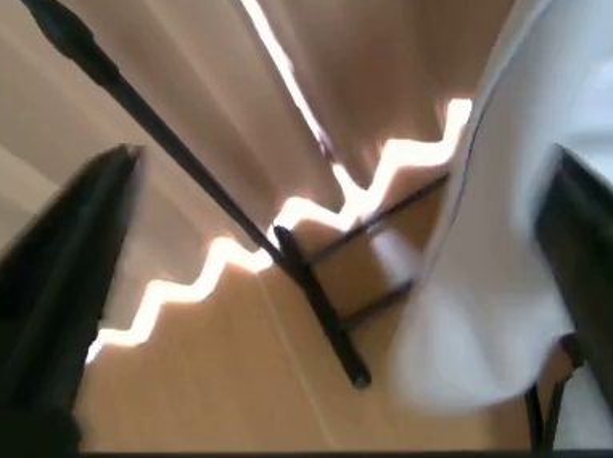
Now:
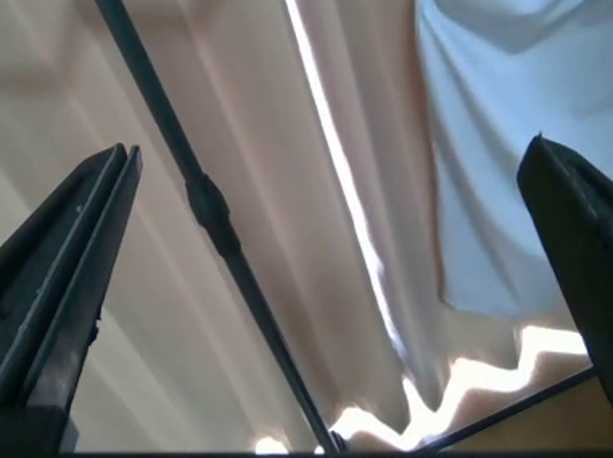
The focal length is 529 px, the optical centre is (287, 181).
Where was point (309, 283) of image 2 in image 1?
[221, 93]
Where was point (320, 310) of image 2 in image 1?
[239, 118]
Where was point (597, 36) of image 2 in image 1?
out of view
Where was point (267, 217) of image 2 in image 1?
[155, 31]
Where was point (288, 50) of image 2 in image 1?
out of view
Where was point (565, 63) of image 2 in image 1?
out of view
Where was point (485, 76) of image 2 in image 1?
out of view
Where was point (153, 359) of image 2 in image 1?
hidden
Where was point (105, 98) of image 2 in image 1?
out of view
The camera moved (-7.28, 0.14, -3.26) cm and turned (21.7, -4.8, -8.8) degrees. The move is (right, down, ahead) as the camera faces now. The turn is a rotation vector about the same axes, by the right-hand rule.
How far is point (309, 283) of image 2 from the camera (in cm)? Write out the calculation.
Match in image 1: (221, 93)
Lens distortion: small
Corrected for the turn = (221, 93) rotated by (-21.7, 4.8, 8.8) degrees = (264, 289)
Disparity in x = 264 - 309 = -45 px
Pixels from centre = 264 - 287 = -23 px
Depth = (focal length × move right - pixels from centre × move ahead) / disparity = (529 × (-7.28) - (-23) × (-3.26)) / (-45) = (-3851.12 - 74.98) / (-45) = -3926.1 / (-45) = 87.2 cm
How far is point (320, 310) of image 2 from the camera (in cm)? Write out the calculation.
Match in image 1: (239, 118)
Lens distortion: small
Corrected for the turn = (239, 118) rotated by (-21.7, 4.8, 8.8) degrees = (278, 318)
Disparity in x = 278 - 320 = -42 px
Pixels from centre = 278 - 287 = -9 px
Depth = (focal length × move right - pixels from centre × move ahead) / disparity = (529 × (-7.28) - (-9) × (-3.26)) / (-42) = (-3851.12 - 29.34) / (-42) = -3880.46 / (-42) = 92.4 cm
